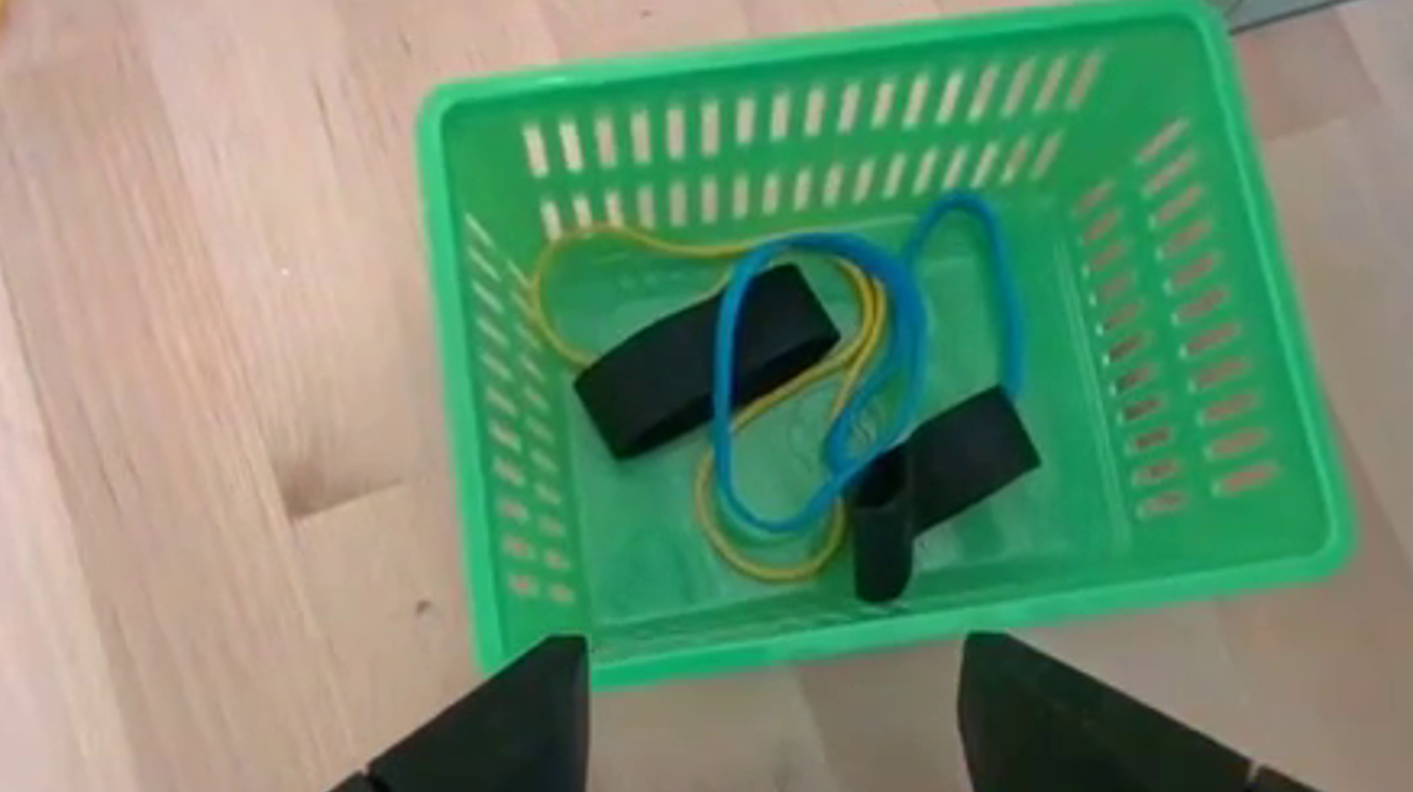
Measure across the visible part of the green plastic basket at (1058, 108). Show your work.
Actual span ≈ 15.3 cm
Edges: (448, 397), (1287, 277)
Apparent span = √((1287 − 448)² + (397 − 277)²) = 848 px
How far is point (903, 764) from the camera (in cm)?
23.1
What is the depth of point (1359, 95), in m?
0.262
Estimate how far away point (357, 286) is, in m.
0.247
